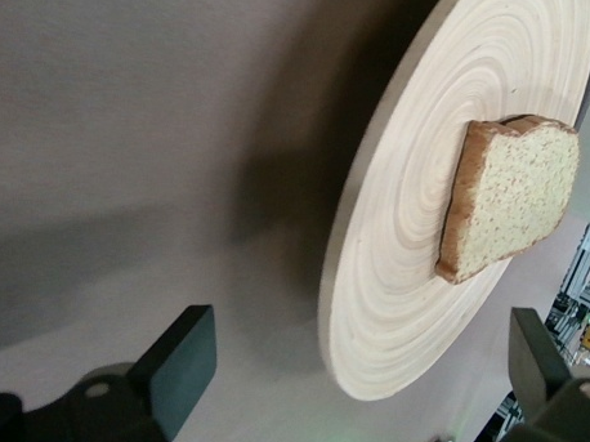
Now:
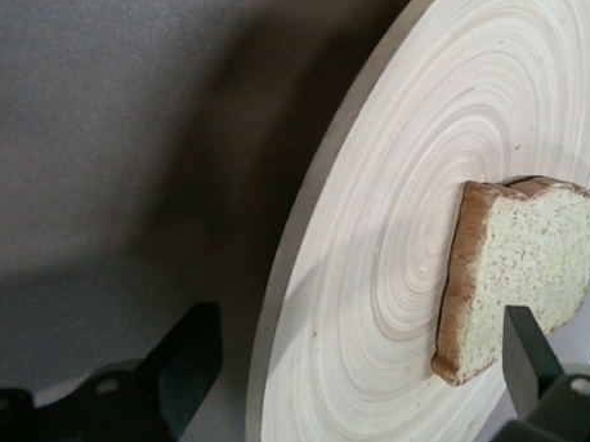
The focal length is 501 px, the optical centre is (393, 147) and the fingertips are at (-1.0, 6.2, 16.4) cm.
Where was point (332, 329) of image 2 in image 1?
[368, 237]
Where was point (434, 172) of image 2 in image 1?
[446, 114]
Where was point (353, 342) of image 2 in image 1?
[380, 248]
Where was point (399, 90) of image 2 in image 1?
[428, 57]
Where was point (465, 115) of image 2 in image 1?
[473, 67]
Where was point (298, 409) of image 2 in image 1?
[347, 294]
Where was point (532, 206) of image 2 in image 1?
[523, 142]
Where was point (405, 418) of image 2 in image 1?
[414, 307]
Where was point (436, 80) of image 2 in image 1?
[453, 43]
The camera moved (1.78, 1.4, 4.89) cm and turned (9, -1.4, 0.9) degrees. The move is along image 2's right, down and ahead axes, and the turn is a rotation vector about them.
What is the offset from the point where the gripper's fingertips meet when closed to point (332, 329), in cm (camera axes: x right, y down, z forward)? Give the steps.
Match in image 1: (368, 237)
Lens distortion: small
With the camera's turn undone = (368, 237) rotated by (-9, 1.4, -0.9) degrees = (382, 321)
Parallax in x = 382 - 332 = 50 px
Pixels from centre = 382 - 393 = -11 px
Depth = (focal length × move right - pixels from centre × move ahead) / parallax = (501 × 1.78 - (-11) × 4.89) / 50 = (891.78 - (-53.79)) / 50 = 945.57 / 50 = 18.9 cm
Right of the camera = (x - centre x) × depth / focal length = (332 - 393) × 18.9 / 501 = -2.3 cm
Down from the camera = (y - centre y) × depth / focal length = (329 - 147) × 18.9 / 501 = 6.9 cm
From the fingertips = (right, down, depth) - fingertips = (-2.3, 6.9, 18.9) - (-1.0, 6.2, 16.4) = (-1.3, 0.7, 2.5) cm
Would the fingertips close on that exact spot? no
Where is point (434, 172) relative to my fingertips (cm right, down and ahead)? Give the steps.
Match in image 1: (446, 114)
Lens distortion: small
With the camera's turn undone = (446, 114) rotated by (-9, 1.4, -0.9) degrees = (459, 192)
Parallax in x = 459 - 434 = 25 px
Pixels from centre = 459 - 393 = 66 px
Depth = (focal length × move right - pixels from centre × move ahead) / parallax = (501 × 1.78 - 66 × 4.89) / 25 = (891.78 - 322.74) / 25 = 569.04 / 25 = 22.8 cm
Right of the camera = (x - centre x) × depth / focal length = (434 - 393) × 22.8 / 501 = 1.9 cm
Down from the camera = (y - centre y) × depth / focal length = (172 - 147) × 22.8 / 501 = 1.1 cm
From the fingertips = (right, down, depth) - fingertips = (1.9, 1.1, 22.8) - (-1.0, 6.2, 16.4) = (2.9, -5.1, 6.4) cm
Would the fingertips close on that exact spot? no
